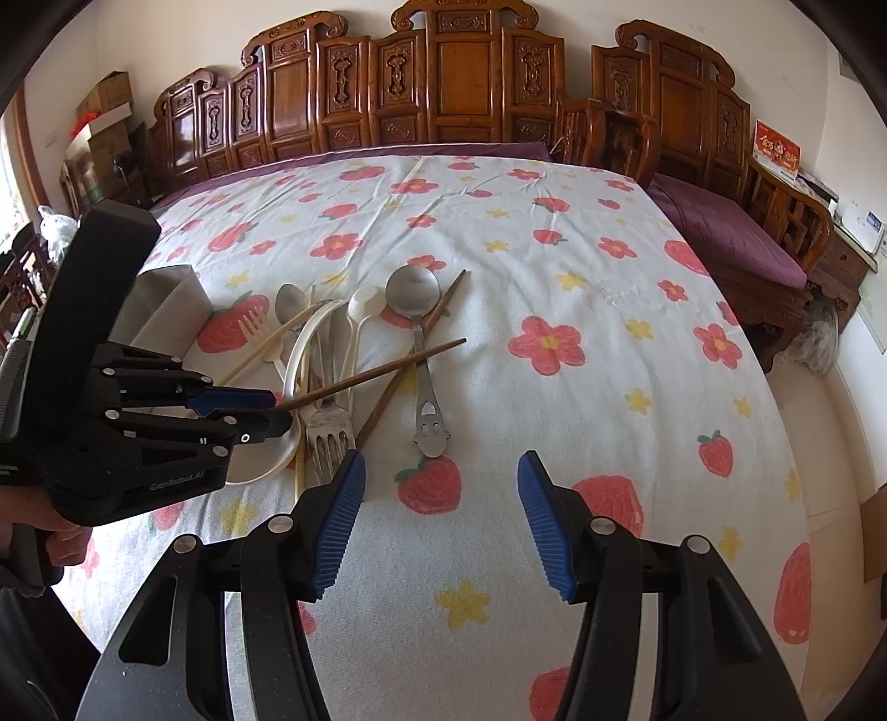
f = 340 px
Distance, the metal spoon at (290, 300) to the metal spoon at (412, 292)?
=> ~103 millimetres.
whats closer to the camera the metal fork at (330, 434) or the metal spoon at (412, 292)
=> The metal fork.
